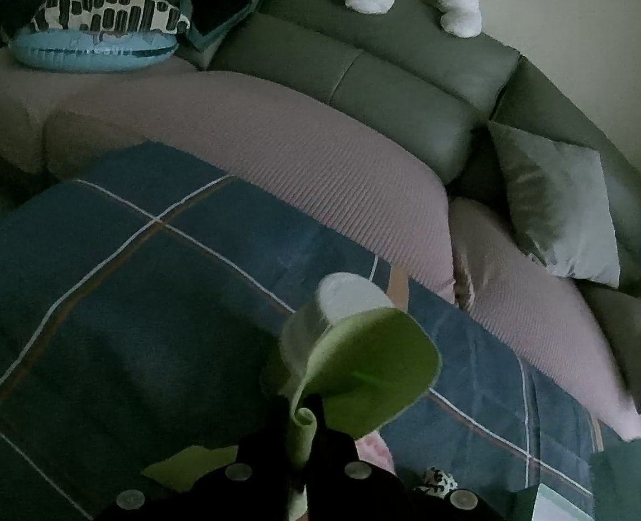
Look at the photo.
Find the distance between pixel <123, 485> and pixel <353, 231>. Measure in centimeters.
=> Approximately 36.9 cm.
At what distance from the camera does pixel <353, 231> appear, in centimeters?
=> Approximately 43.3 cm.
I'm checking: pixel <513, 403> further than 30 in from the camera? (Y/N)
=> N.
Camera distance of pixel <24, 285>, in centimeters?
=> Approximately 17.9 cm.
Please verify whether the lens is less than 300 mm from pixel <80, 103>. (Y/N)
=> N.
